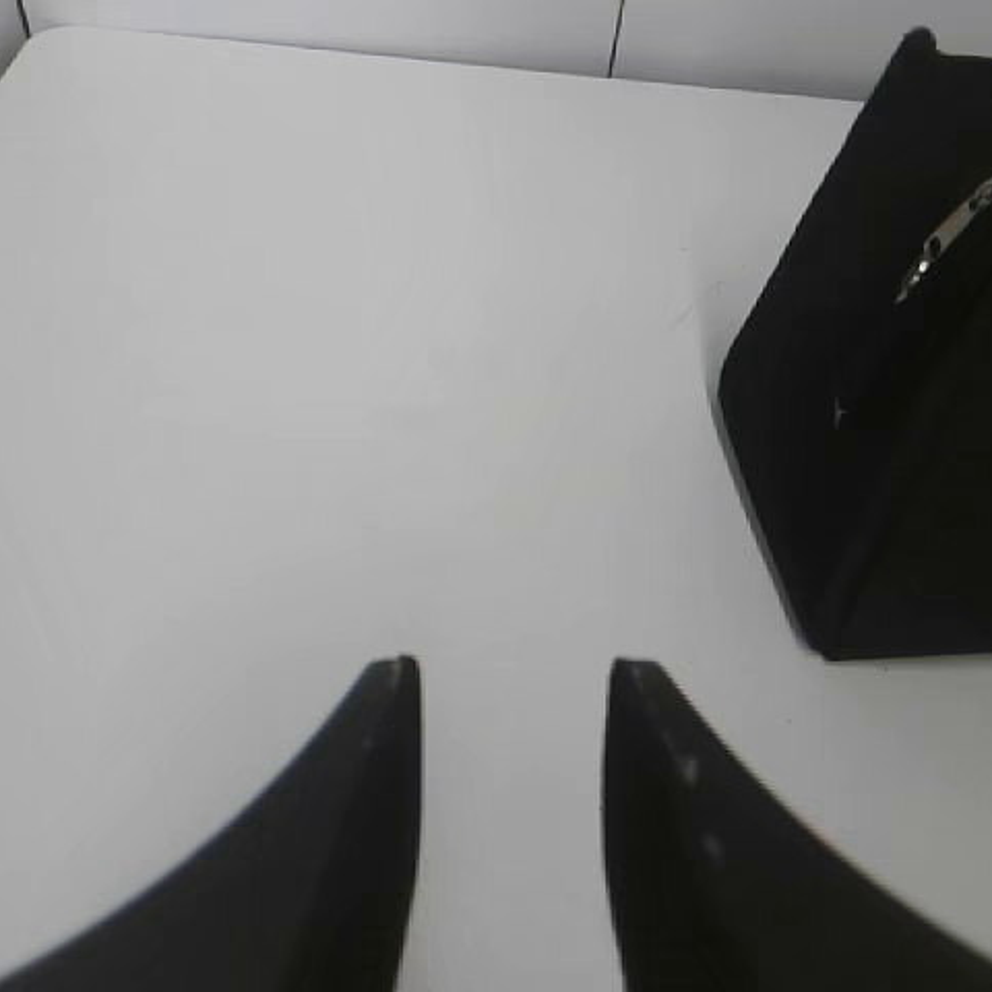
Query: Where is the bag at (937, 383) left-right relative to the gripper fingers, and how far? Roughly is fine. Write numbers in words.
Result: One hundred thirty-three millimetres right.
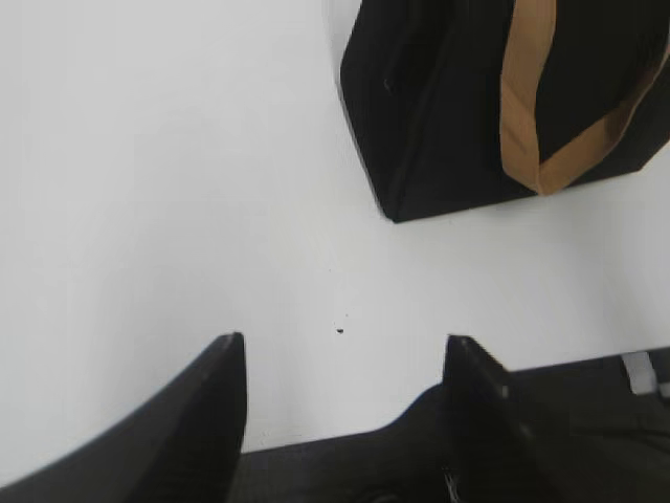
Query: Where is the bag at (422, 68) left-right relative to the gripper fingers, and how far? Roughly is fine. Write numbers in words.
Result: Forty-five millimetres right.
